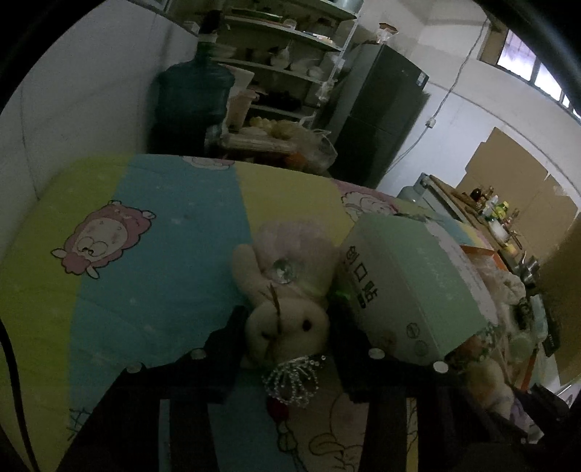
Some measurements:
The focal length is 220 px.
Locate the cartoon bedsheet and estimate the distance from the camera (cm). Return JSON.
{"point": [145, 272], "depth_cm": 12.2}
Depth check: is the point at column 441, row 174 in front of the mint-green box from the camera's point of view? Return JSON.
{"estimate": false}
